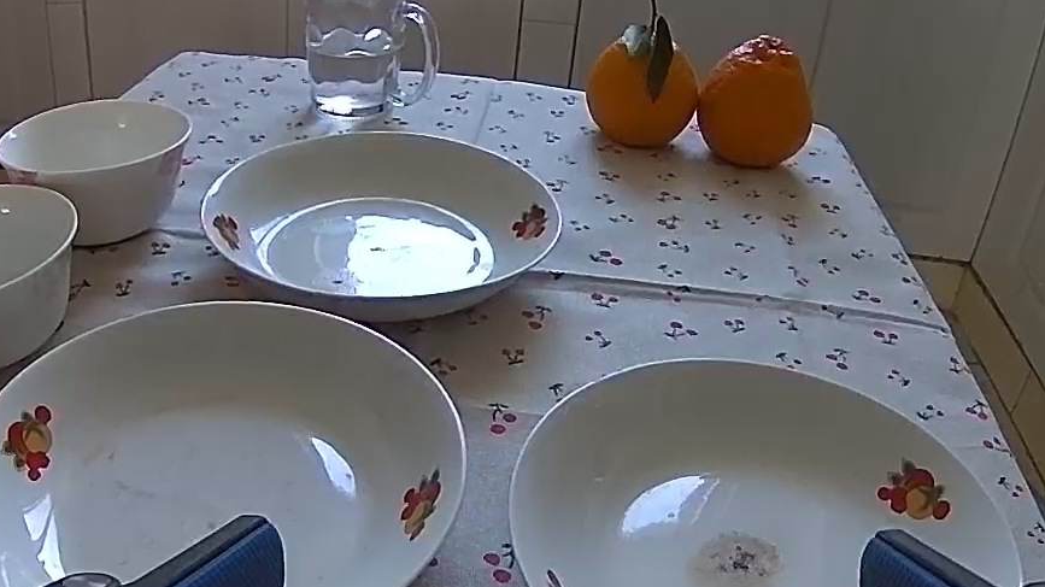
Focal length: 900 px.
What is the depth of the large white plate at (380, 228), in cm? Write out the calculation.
Physical span ≈ 18.2 cm
Edge pixels: (202, 220), (559, 233)
Span in the image = √((559 - 202)² + (233 - 220)²) = 357 px
Distance = focal length · physical span / span in the image = 900 · 18.2 / 357 = 45.9 cm
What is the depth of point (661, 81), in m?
0.595
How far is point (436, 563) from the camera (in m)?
0.304
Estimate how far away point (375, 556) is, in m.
0.293
